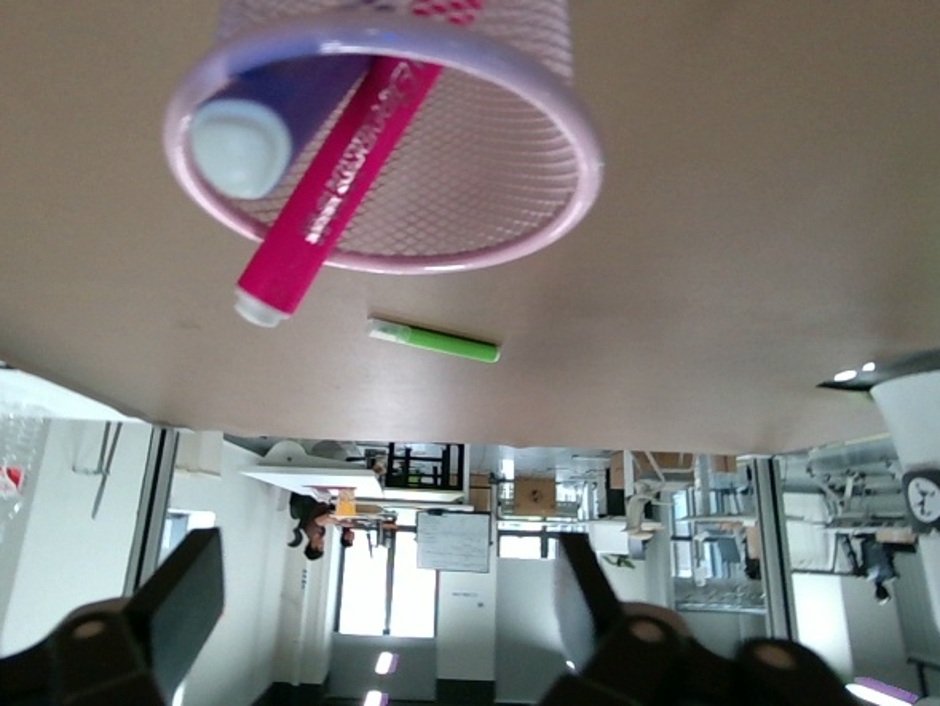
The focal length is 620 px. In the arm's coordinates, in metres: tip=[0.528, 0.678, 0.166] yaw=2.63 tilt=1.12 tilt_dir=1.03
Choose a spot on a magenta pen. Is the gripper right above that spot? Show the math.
Magenta pen: at (340, 178)
Going straight down, the gripper lands at: (434, 42)
Error right in the image ≈ -0.016 m
Error up in the image ≈ 0.051 m, ignoring height (the point only appears below the landing spot because of the viewpoint)
Image right, in the arm's axes = (cos(yaw), sin(yaw)) = (cos(2.63), sin(2.63)) = (-0.872, 0.490)
Image up, in the arm's axes = (-sin(yaw), cos(yaw)) = (-0.490, -0.872)
Move = error right × image right + error up × image up = -0.016 × (-0.872, 0.490) + 0.051 × (-0.490, -0.872) = (-0.011, -0.052) m
Target = tip + move = (0.528, 0.678) + (-0.011, -0.052) = (0.517, 0.626) m
Length of the move = √((-0.011)² + (-0.052)²) = 0.053 m
Lined up (within 0.02 m)? 0.053 ≥ 0.02, so no
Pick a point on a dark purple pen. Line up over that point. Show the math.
Dark purple pen: at (264, 123)
Going straight down, the gripper lands at: (434, 42)
Error right in the image ≈ -0.026 m
Error up in the image ≈ 0.078 m, ignoring height (the point only appears below the landing spot because of the viewpoint)
Image right, in the arm's axes = (cos(yaw), sin(yaw)) = (cos(2.63), sin(2.63)) = (-0.872, 0.490)
Image up, in the arm's axes = (-sin(yaw), cos(yaw)) = (-0.490, -0.872)
Move = error right × image right + error up × image up = -0.026 × (-0.872, 0.490) + 0.078 × (-0.490, -0.872) = (-0.016, -0.081) m
Target = tip + move = (0.528, 0.678) + (-0.016, -0.081) = (0.512, 0.597) m
Length of the move = √((-0.016)² + (-0.081)²) = 0.083 m
Already lined up (within 0.02 m)? 0.083 ≥ 0.02, so no
